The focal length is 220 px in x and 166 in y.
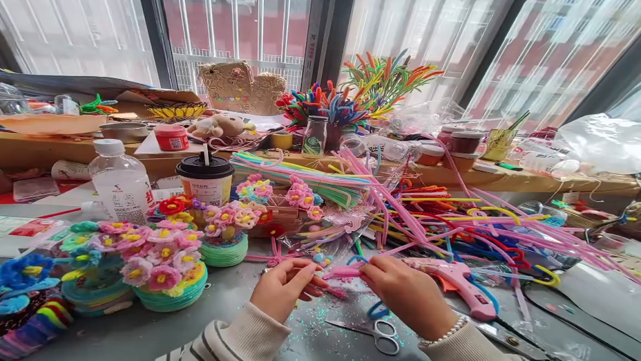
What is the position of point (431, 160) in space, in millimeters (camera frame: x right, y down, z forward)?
(283, -66, 596)

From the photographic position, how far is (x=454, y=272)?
0.365 m

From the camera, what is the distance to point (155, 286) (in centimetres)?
20.6

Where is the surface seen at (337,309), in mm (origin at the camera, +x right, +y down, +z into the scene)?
(21, 230, 287)

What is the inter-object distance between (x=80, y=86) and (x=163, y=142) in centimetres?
69.7

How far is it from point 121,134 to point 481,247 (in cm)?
87.7

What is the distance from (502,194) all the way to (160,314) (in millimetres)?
891

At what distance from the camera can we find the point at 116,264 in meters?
0.226

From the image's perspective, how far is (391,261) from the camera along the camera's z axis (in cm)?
27.5

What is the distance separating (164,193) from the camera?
15.86 inches

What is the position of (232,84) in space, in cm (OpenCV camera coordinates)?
(-40.3, -58.2, 98.0)

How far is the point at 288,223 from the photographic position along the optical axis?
1.300ft

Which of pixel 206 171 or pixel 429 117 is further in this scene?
pixel 429 117

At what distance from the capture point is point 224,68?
0.941 meters

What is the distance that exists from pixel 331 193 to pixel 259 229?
0.166 meters

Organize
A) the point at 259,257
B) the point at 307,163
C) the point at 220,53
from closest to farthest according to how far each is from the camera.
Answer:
the point at 259,257
the point at 307,163
the point at 220,53

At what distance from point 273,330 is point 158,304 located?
0.488 feet

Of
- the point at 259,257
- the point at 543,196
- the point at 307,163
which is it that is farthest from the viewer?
the point at 543,196

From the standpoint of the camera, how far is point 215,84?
38.05 inches

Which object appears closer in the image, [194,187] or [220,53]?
[194,187]

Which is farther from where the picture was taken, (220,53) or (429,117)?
(220,53)

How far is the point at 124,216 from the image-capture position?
0.297m

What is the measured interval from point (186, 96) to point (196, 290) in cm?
92.0
